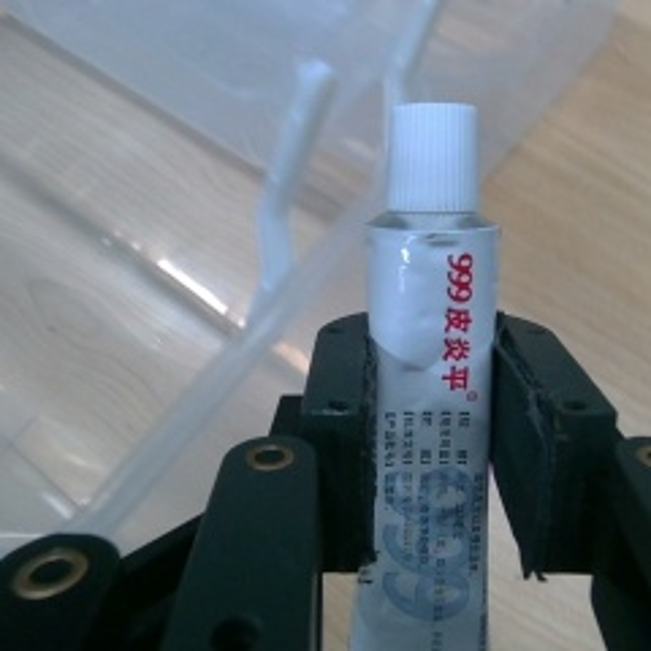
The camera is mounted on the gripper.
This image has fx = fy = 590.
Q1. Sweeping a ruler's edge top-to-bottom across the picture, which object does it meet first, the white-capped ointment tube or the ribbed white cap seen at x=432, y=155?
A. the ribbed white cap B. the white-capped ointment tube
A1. A. the ribbed white cap

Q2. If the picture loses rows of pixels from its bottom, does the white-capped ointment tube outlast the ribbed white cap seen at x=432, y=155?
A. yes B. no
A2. B. no

